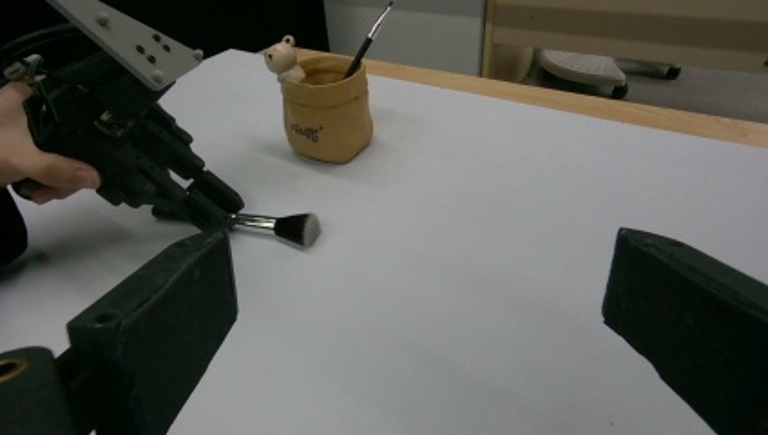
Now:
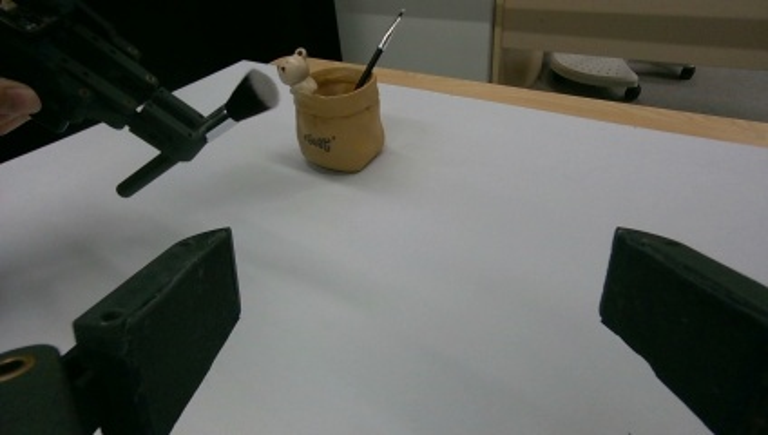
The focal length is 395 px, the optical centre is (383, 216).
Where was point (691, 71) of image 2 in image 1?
[676, 71]
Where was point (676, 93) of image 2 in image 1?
[662, 92]
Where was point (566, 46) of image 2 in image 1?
[556, 43]
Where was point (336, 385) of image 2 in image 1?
[320, 377]
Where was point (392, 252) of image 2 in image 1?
[379, 244]
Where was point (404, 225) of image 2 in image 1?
[392, 217]
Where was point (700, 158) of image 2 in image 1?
[685, 155]
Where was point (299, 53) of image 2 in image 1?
[287, 40]
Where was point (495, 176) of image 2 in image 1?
[484, 169]
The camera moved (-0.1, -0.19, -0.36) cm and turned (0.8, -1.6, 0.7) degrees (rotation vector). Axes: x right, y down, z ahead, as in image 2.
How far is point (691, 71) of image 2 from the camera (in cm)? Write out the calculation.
In image 1: (676, 71)
Lens distortion: small
Without the rotation = (676, 71) rotated by (-0.8, 1.6, -0.7) degrees = (690, 71)
Parallax in x = 690 − 691 = -1 px, too small to triangulate
Estimated depth ≈ 179.8 cm
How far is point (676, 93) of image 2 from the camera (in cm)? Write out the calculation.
In image 1: (662, 92)
Lens distortion: small
Without the rotation = (662, 92) rotated by (-0.8, 1.6, -0.7) degrees = (676, 92)
Parallax in y = 92 − 93 = -1 px, too small to triangulate
Estimated depth ≈ 168.8 cm
